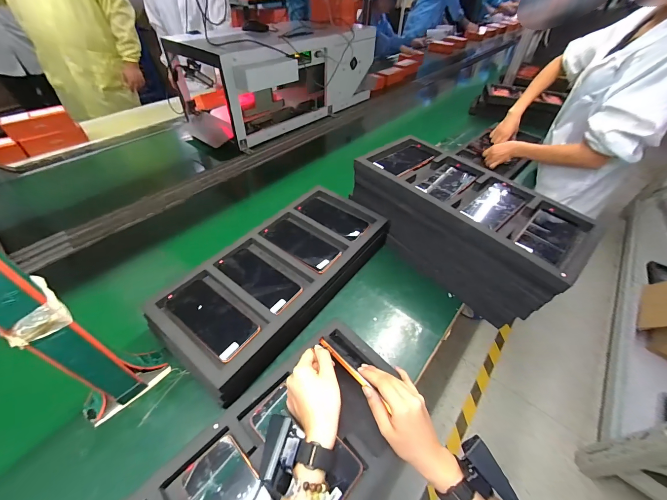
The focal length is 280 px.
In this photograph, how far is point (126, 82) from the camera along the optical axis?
5.737ft

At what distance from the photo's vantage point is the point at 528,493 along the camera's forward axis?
0.98 meters

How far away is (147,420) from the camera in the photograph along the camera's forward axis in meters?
0.44

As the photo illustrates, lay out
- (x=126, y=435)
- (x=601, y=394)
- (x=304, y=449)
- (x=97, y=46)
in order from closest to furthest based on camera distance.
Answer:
(x=304, y=449) < (x=126, y=435) < (x=601, y=394) < (x=97, y=46)

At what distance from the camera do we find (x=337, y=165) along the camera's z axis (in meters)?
1.29

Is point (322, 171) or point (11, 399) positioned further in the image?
point (322, 171)

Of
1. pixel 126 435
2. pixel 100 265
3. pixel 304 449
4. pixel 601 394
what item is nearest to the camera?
pixel 304 449

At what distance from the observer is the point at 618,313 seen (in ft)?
4.27

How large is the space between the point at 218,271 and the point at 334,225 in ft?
0.92

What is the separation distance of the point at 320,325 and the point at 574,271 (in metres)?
0.45

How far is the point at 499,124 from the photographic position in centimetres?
116.9

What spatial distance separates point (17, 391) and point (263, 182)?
909 millimetres

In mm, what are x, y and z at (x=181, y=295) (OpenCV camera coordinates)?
(-277, 82, 515)

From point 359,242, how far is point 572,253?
1.273ft

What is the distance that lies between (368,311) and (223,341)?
293 mm

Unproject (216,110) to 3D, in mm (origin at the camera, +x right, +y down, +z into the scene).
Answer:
(-516, -619, 1252)

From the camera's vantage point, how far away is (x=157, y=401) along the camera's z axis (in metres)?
0.47

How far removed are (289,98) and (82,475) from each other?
1.35m

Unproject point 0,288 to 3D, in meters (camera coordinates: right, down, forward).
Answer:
(-0.318, 0.037, 0.270)

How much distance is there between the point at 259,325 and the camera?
0.48 m

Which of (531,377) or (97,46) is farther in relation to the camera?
(97,46)

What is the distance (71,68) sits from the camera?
1.53m

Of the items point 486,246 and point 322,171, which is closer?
point 486,246
